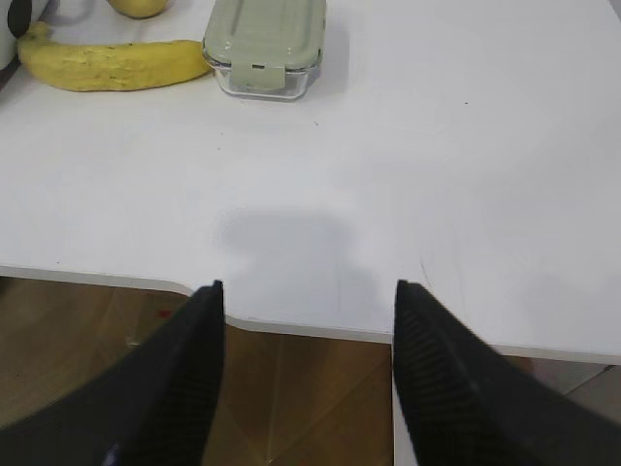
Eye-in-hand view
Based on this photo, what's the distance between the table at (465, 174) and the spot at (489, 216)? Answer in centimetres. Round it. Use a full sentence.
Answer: The actual distance between the table at (465, 174) and the spot at (489, 216) is close to 5cm.
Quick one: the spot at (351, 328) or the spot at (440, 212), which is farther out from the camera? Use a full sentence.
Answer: Of the spot at (440, 212) and the spot at (351, 328), the more remote from the camera is the spot at (440, 212).
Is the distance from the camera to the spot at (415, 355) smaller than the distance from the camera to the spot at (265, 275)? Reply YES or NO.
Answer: YES
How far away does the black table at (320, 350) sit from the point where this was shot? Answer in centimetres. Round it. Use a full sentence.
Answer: I don't see a black table.
